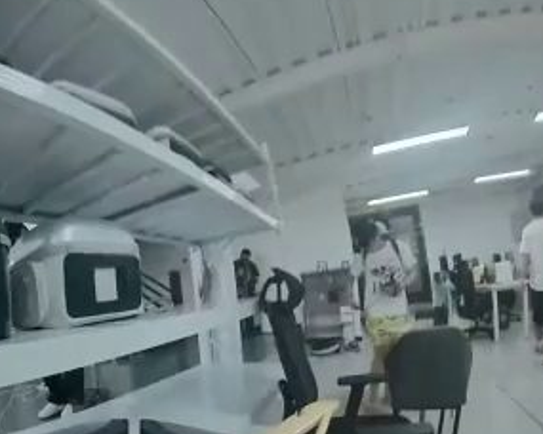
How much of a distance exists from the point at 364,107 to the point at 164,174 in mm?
3195

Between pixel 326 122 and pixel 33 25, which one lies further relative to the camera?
pixel 326 122

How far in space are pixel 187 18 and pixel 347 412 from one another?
2.464 m

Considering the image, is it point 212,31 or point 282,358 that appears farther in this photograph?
point 212,31

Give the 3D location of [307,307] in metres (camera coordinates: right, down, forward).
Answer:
(0.671, 1.506, 5.038)

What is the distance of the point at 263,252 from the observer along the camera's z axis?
521.3 centimetres

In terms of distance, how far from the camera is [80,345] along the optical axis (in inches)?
12.26

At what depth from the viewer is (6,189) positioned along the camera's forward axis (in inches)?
22.97

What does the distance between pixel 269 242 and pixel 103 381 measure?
11.598 ft

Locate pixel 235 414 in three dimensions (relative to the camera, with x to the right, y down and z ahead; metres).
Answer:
(-0.080, 0.708, 0.916)

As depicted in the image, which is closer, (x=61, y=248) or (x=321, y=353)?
(x=61, y=248)

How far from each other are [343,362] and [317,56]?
331.3cm

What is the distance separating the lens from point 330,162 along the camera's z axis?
4573mm

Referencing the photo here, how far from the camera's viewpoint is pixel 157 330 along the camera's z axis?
0.489 meters

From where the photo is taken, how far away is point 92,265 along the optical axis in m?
0.534

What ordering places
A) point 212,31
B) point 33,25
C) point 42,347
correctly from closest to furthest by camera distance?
point 42,347 → point 33,25 → point 212,31

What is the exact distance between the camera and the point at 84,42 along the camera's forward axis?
2.264ft

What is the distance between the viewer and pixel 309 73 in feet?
8.428

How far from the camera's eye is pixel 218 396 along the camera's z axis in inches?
43.34

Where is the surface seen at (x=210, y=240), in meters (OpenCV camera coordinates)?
(-0.394, 0.153, 1.915)

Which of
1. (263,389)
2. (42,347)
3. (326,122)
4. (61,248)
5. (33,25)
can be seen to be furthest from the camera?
(326,122)

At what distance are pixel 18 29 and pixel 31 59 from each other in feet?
0.410

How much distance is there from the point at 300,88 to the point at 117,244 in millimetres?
2415
